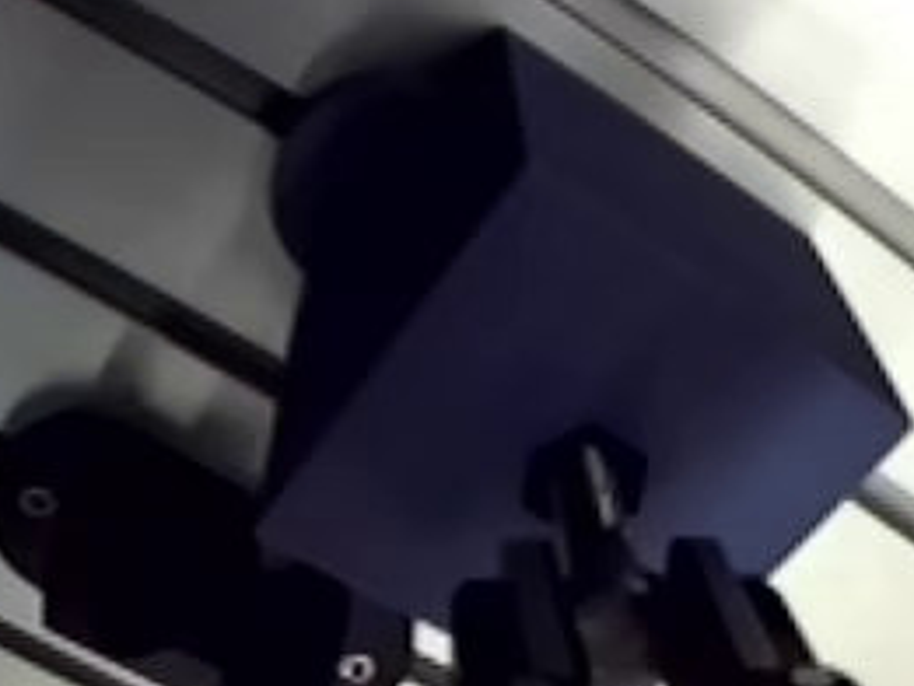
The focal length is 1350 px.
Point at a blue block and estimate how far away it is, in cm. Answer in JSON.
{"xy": [558, 288], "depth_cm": 18.5}
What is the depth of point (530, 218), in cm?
17.9
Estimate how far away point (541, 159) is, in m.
0.179
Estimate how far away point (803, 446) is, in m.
0.197
